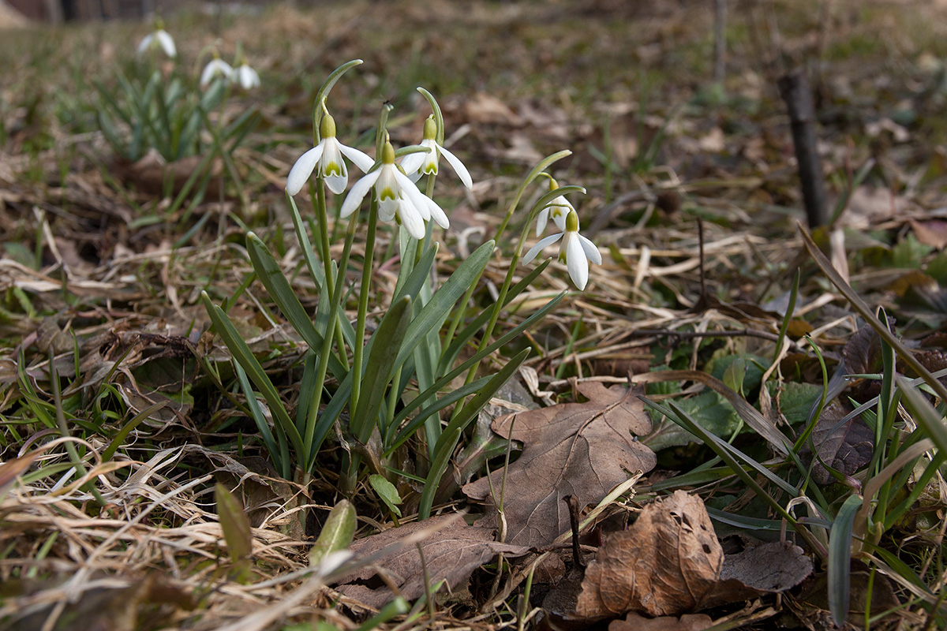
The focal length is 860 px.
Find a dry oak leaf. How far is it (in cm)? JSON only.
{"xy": [408, 565], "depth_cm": 28.2}
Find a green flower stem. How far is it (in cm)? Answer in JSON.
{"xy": [327, 343], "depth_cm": 28.6}
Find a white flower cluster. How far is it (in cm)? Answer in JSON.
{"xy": [422, 207], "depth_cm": 25.5}
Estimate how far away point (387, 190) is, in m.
0.249
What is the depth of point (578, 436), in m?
0.330
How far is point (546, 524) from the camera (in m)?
0.301
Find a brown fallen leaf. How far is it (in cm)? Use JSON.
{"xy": [682, 567], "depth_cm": 27.0}
